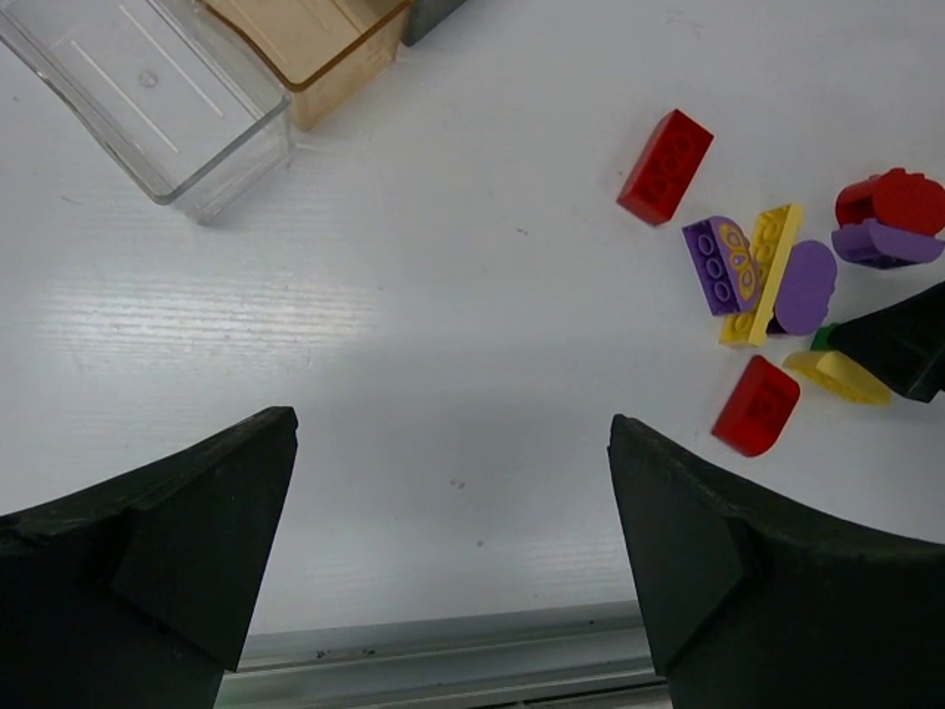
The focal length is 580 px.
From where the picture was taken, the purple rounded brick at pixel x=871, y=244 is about 38.2 cm away.
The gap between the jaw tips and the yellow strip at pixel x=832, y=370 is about 33.0 cm.
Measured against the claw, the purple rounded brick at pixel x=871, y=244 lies right.
